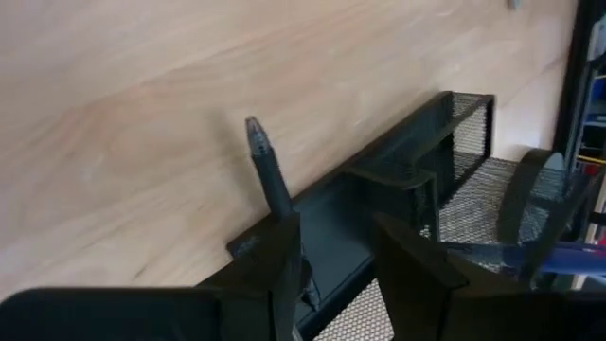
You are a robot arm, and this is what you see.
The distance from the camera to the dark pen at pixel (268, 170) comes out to 0.138 metres.
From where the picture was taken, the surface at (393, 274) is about 0.083 metres away.
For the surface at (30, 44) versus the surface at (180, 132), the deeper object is the surface at (180, 132).
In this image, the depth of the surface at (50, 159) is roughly 0.101 metres.
